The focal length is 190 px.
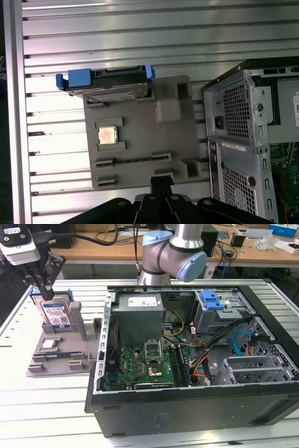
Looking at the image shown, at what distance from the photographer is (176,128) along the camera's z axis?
0.37 metres

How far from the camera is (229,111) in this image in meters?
0.30

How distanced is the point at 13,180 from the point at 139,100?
0.30 meters

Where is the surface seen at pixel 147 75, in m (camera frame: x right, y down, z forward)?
(-0.002, -0.045, 0.216)

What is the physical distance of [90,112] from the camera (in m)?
0.37

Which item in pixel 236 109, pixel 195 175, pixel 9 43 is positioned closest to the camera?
pixel 236 109

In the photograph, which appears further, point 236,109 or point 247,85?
point 236,109

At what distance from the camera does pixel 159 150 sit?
0.37m

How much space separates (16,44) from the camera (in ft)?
1.25

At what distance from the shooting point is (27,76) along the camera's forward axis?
380 mm

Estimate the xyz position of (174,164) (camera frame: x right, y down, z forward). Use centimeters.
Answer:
(5.1, 10.0, 36.8)

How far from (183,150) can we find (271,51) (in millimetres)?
285

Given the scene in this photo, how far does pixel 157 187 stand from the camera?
135 mm

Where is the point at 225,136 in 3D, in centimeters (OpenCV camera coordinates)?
(13.3, 3.7, 31.9)

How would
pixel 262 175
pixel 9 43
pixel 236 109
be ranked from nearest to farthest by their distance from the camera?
pixel 262 175, pixel 236 109, pixel 9 43

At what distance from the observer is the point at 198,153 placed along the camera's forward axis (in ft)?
1.22

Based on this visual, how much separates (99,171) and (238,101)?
0.915ft

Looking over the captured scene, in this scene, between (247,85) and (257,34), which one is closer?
(247,85)

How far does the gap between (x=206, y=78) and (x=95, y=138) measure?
0.26m

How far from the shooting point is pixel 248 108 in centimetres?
22.6

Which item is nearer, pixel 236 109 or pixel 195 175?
pixel 236 109

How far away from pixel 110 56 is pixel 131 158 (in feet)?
0.70

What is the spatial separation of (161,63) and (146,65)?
17.6cm
